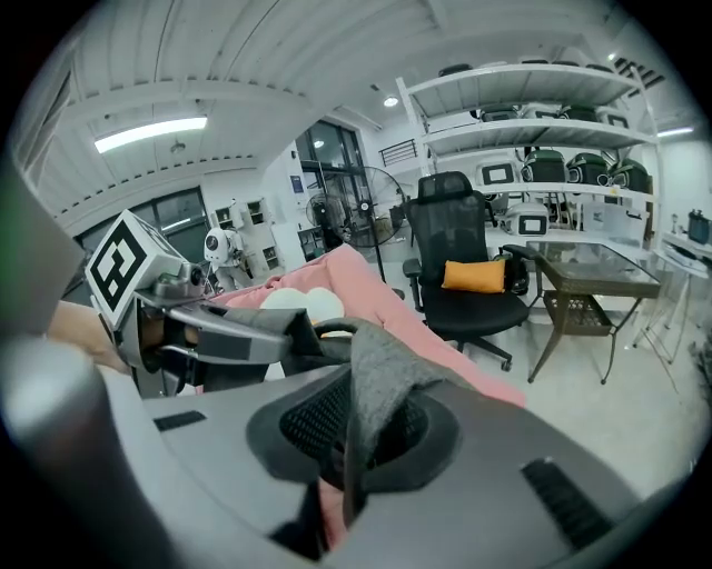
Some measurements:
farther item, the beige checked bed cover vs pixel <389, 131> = Not found
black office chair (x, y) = <472, 313>
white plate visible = No
